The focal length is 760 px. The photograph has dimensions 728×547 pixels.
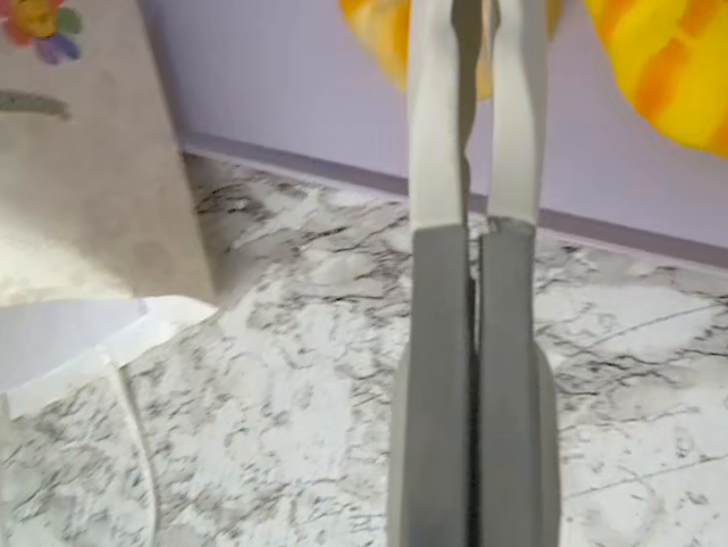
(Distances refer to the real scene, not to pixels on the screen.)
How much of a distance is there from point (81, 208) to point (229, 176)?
3.30 inches

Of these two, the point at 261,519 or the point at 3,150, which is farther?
the point at 261,519

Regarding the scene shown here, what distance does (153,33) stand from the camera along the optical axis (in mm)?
395

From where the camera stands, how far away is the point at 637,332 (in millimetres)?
281

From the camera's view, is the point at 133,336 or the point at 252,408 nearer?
the point at 252,408

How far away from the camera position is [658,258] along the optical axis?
0.902 feet

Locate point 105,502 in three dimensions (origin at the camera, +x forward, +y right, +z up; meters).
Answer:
(0.376, -0.115, -0.098)

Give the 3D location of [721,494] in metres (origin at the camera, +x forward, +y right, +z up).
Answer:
(0.260, 0.130, -0.075)

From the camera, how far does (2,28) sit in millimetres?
306

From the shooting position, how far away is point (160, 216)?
1.068ft

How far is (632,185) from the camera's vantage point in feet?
0.94

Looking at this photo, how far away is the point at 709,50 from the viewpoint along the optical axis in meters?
0.24

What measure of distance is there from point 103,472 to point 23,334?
7.9 cm

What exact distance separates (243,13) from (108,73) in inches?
2.73

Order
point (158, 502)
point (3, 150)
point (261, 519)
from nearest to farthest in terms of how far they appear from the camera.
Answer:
point (3, 150) → point (261, 519) → point (158, 502)

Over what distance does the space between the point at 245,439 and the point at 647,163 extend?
0.20 m

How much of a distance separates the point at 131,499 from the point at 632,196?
0.842ft

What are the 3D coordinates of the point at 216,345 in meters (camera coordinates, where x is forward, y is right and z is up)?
(0.360, -0.063, -0.030)

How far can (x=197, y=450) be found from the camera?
0.36 metres

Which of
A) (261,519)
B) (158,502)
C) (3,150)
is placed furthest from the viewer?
(158,502)

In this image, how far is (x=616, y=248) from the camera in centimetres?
28.0

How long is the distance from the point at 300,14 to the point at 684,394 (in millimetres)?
231
